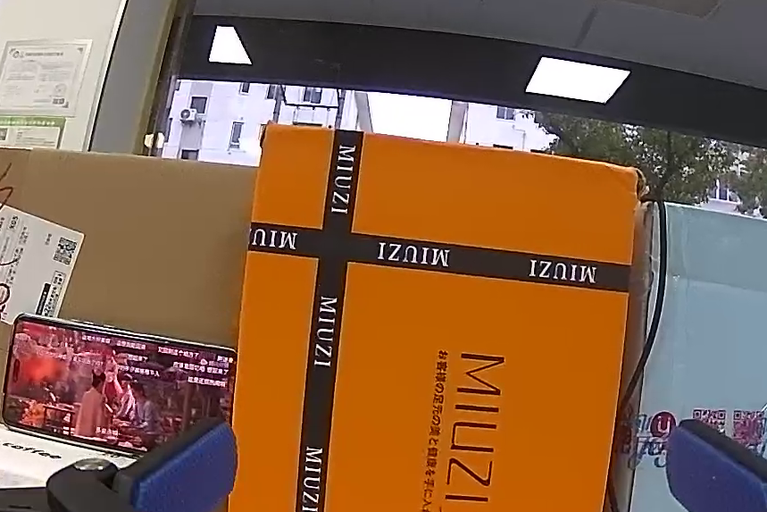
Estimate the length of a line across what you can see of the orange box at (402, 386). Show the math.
Real size ≈ 20.1 cm
Edge pixels: (239, 369), (615, 409)
Size in pixels = √((615 − 239)² + (409 − 369)²) = 378 px
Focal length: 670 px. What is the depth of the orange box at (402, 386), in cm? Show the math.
Depth = focal length × real size / size in pixels = 670 × 20.1 / 378 = 35.6 cm
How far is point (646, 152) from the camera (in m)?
3.826
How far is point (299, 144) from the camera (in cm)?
33.9
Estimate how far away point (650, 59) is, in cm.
380.1
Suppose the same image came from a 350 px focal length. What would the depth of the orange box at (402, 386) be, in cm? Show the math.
Depth = focal length × real size / size in pixels = 350 × 20.1 / 378 = 18.6 cm
